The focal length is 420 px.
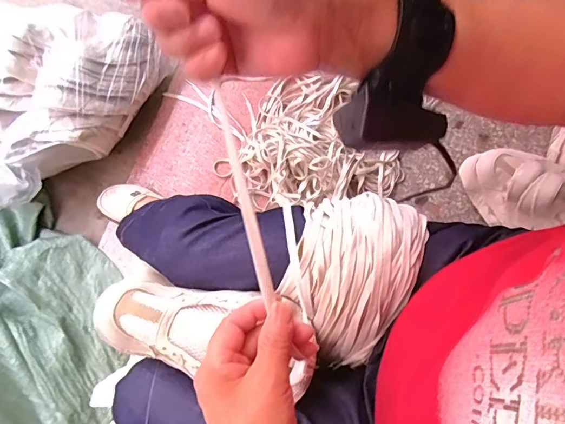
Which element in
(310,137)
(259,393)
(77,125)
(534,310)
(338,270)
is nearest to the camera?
(534,310)

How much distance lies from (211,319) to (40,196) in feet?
2.127

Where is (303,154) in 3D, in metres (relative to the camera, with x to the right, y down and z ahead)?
(0.043, -0.115, 0.835)

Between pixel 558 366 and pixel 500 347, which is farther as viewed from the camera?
pixel 500 347

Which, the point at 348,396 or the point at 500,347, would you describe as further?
the point at 348,396

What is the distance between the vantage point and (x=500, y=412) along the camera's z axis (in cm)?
18.2

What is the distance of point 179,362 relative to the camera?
38.6 centimetres

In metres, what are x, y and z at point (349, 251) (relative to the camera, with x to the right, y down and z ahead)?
(0.064, 0.038, 0.396)

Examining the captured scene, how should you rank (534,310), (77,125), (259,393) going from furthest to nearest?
(77,125) → (259,393) → (534,310)

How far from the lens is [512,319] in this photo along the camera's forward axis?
192 millimetres

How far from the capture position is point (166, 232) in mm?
450

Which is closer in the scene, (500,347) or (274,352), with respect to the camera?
(500,347)

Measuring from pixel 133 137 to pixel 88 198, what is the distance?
0.162 metres

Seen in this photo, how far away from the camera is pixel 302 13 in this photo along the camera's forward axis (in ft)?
0.695

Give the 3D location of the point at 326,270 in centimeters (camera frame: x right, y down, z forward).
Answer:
(4.1, 5.5, 39.3)

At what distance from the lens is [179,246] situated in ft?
1.426

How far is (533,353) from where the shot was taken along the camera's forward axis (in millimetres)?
172

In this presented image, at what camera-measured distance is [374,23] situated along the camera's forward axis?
0.737 ft

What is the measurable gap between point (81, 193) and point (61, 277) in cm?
18.5

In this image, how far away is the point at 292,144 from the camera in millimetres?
838

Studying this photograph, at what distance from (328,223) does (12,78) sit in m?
0.714

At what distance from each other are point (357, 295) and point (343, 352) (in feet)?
0.241

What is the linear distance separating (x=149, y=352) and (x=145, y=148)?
1.947 feet
